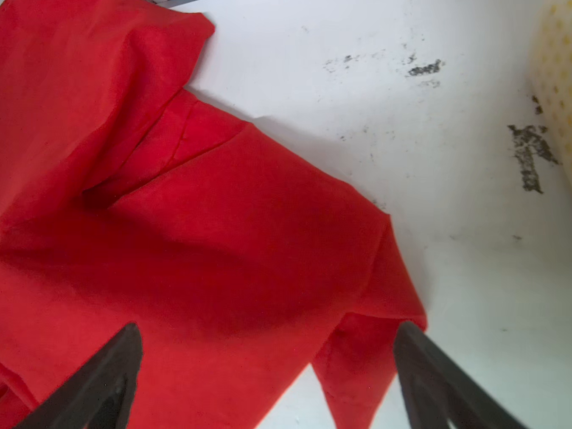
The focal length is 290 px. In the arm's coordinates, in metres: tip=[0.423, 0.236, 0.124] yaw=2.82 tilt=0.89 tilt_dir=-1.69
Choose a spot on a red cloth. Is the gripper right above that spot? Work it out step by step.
Red cloth: at (46, 199)
Spot straight below the gripper: (297, 322)
Error right in the image ≈ -0.169 m
Error up in the image ≈ 0.072 m
Image right, in the arm's axes = (cos(yaw), sin(yaw)) = (cos(2.82), sin(2.82)) = (-0.949, 0.316)
Image up, in the arm's axes = (-sin(yaw), cos(yaw)) = (-0.316, -0.949)
Move = error right × image right + error up × image up = -0.169 × (-0.949, 0.316) + 0.072 × (-0.316, -0.949) = (0.138, -0.122) m
Goal = tip + move = (0.423, 0.236) + (0.138, -0.122) = (0.561, 0.114) m
Distance to move = √(0.138² + (-0.122)²) = 0.184 m
Lined up (within 0.02 m)? 0.184 ≥ 0.02, so no
